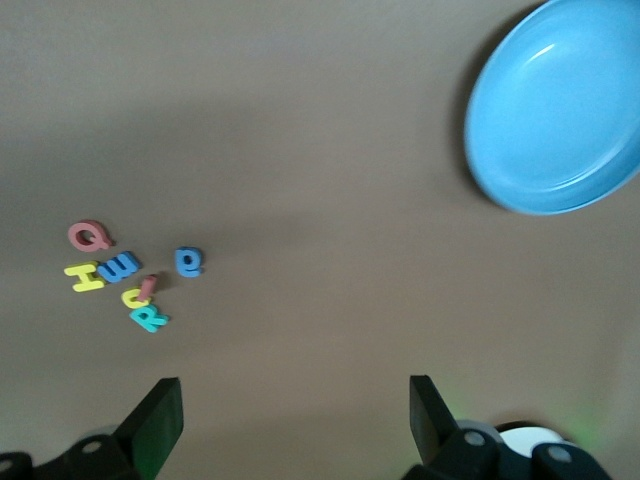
Tell me how far into the scene the blue plate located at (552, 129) sits, measured from the camera. [inches]
14.7 inches
From the camera's perspective on the wrist, up or down to point at the blue plate?
up
Depth reading at the blue letter located at (123, 265)? [inches]
15.7 inches
Where do I need to move, side to side and up and down, to be pointing at the blue letter located at (123, 265)? [inches]
left: 7.6 inches, then up: 0.3 inches
